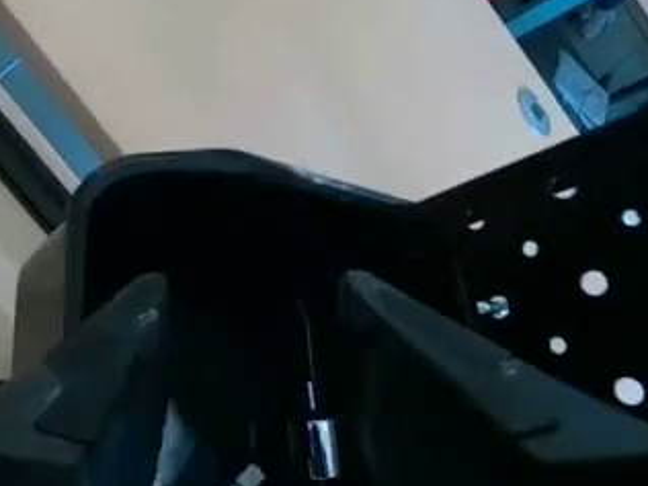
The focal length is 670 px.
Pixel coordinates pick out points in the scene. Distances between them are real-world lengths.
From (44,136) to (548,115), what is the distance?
0.81 metres

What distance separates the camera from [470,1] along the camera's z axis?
966 millimetres

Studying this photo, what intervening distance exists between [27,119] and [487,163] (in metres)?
0.58

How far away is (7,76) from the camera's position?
1.291 ft

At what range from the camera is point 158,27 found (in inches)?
19.91

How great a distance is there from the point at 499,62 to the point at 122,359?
96.6cm

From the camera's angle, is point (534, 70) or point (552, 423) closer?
point (552, 423)

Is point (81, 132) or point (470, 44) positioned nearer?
point (81, 132)

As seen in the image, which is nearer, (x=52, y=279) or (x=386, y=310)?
(x=386, y=310)

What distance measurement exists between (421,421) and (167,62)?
0.47m

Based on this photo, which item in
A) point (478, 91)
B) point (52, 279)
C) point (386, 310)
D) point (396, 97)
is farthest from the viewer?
point (478, 91)

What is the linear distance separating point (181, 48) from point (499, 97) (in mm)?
527

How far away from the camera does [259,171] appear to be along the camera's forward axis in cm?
14.1

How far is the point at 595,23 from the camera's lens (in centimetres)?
278.7

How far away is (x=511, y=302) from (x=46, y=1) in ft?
1.28

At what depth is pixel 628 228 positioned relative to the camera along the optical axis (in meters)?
0.17

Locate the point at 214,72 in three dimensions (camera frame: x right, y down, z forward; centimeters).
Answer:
(-9.0, -14.0, 53.6)

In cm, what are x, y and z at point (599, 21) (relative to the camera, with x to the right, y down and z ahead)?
(105.2, -86.9, 277.6)

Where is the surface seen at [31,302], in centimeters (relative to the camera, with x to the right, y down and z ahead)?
(-6.0, 1.3, 13.0)

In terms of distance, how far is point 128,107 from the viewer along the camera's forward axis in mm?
458

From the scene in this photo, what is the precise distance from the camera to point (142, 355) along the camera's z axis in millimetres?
80

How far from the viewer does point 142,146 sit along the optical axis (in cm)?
45.8

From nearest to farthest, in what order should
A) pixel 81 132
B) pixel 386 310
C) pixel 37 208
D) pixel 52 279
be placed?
pixel 386 310
pixel 52 279
pixel 37 208
pixel 81 132
